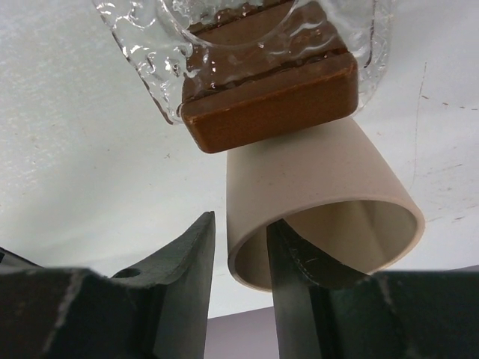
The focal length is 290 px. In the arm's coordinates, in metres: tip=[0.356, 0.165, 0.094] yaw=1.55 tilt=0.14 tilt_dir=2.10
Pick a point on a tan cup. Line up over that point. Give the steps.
Tan cup: at (315, 179)
Going straight down, the gripper lands at: (240, 214)
Error right in the image ≈ 0.023 m
Error up in the image ≈ 0.048 m
Image right, in the arm's axes = (cos(yaw), sin(yaw)) = (cos(1.55), sin(1.55)) = (0.021, 1.000)
Image up, in the arm's axes = (-sin(yaw), cos(yaw)) = (-1.000, 0.021)
Move = error right * image right + error up * image up = 0.023 * (0.021, 1.000) + 0.048 * (-1.000, 0.021) = (-0.048, 0.024) m
Goal = tip + move = (0.356, 0.165) + (-0.048, 0.024) = (0.308, 0.189) m
Length of the move = sqrt((-0.048)^2 + 0.024^2) = 0.054 m
Lined up before the move (within 0.02 m)? 0.054 >= 0.02, so no
